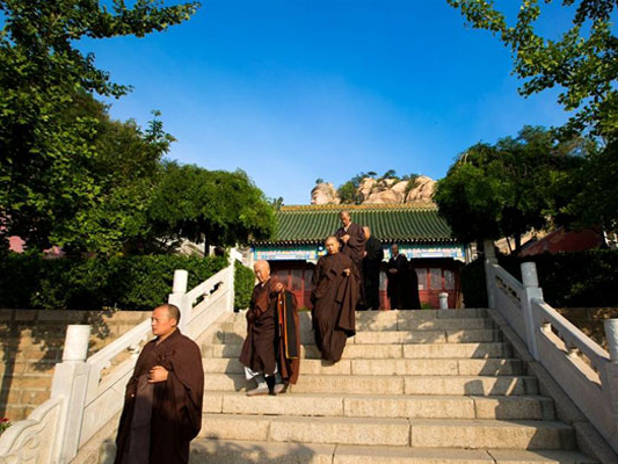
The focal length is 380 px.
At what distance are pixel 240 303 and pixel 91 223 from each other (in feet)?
12.5

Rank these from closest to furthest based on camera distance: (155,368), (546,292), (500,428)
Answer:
(155,368), (500,428), (546,292)

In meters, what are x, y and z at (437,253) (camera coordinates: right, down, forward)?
(5.10, 0.85, 15.09)

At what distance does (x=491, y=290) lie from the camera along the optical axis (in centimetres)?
667

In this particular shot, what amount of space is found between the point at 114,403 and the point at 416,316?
4364 millimetres

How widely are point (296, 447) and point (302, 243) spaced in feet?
40.6

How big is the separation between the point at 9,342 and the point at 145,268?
8.98ft

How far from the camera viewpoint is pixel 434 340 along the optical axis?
5.48 m

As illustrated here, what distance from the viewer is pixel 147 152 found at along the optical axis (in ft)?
40.9

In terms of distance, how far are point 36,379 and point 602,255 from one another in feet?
33.4

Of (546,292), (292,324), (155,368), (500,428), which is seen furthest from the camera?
(546,292)

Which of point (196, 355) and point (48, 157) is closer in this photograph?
point (196, 355)

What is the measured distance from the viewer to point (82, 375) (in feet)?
12.6

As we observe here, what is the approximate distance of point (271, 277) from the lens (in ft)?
15.8

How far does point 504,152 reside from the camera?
7.24 meters

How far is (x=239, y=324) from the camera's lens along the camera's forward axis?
21.5 feet

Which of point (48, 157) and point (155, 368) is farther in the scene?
point (48, 157)

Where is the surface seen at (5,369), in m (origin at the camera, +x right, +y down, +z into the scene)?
(-5.55, 2.51, 7.15)

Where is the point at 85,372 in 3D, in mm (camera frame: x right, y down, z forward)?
(-2226, 1404, 3876)

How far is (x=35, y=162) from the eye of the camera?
15.5 feet

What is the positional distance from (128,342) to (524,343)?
16.4 ft

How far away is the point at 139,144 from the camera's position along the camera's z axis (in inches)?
490
